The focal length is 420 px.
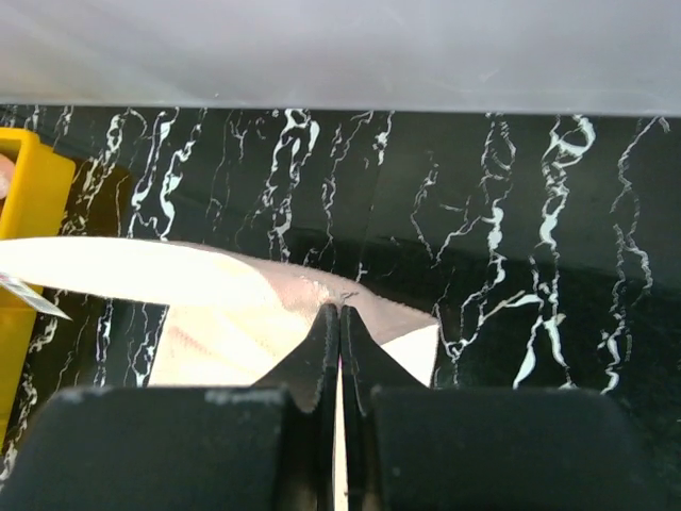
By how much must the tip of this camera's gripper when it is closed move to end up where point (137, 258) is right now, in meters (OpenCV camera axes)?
(-0.089, -0.020, 0.033)

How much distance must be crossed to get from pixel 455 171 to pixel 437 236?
49 millimetres

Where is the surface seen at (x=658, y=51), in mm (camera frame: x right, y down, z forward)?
(157, -104, 206)

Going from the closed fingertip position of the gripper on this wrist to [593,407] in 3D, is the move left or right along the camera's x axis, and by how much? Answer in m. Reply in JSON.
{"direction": "right", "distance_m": 0.022}

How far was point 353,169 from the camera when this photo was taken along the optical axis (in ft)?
1.10

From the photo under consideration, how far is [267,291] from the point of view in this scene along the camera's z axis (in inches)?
6.45

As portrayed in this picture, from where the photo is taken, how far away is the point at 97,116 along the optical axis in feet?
1.56

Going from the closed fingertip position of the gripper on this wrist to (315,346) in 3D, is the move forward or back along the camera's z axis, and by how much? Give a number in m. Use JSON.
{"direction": "back", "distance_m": 0.047}

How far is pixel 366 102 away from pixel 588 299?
0.708 ft

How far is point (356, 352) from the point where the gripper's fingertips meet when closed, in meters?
0.05

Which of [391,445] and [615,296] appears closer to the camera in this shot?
[391,445]

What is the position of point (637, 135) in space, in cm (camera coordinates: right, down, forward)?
(18.6, -7.9, 26.1)

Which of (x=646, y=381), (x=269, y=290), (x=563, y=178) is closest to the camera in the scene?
(x=269, y=290)

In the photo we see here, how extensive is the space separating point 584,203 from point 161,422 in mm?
294

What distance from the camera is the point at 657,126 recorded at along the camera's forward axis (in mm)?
258

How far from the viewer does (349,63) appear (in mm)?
280

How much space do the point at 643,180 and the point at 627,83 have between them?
60 millimetres

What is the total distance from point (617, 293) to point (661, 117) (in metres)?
0.11

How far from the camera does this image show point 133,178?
0.44m

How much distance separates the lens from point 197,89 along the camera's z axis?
0.38 m

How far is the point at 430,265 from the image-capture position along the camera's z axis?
302 millimetres

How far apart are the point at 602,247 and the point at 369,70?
191 millimetres

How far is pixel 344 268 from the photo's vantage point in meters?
0.33

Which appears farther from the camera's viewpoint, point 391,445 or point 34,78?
point 34,78

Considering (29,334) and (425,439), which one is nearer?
(425,439)

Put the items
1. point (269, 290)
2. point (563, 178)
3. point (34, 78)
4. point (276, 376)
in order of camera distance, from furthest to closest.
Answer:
point (34, 78) → point (563, 178) → point (269, 290) → point (276, 376)

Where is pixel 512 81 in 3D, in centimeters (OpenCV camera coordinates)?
(10.5, -11.2, 25.9)
